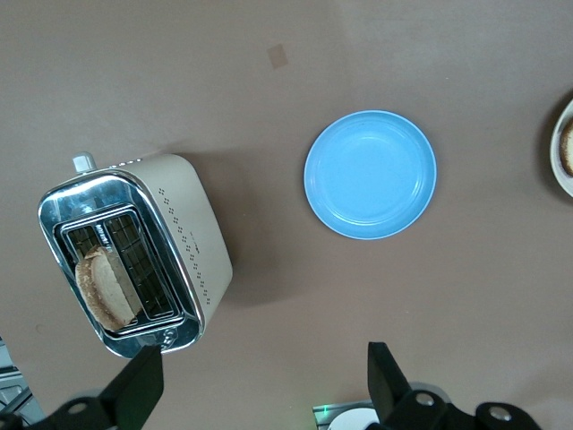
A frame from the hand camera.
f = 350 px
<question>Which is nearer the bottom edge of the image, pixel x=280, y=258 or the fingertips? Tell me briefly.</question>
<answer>The fingertips are nearer the bottom of the image than pixel x=280, y=258.</answer>
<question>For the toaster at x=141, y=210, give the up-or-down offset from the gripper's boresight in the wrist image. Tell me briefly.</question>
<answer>You need 2.0 in up.</answer>
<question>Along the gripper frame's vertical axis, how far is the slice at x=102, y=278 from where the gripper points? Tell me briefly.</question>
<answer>Move the gripper 1.1 in down.</answer>
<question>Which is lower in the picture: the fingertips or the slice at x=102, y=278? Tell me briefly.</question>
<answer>The fingertips are lower in the picture.</answer>
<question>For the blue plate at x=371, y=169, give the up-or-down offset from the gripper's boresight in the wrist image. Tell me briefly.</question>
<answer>You need 4.1 in up.</answer>
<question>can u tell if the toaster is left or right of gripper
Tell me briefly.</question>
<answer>That's left.</answer>
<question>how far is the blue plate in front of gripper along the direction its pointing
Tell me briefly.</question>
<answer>Still 15.2 in.</answer>
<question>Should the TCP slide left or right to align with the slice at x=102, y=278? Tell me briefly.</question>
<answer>Hmm, left.</answer>
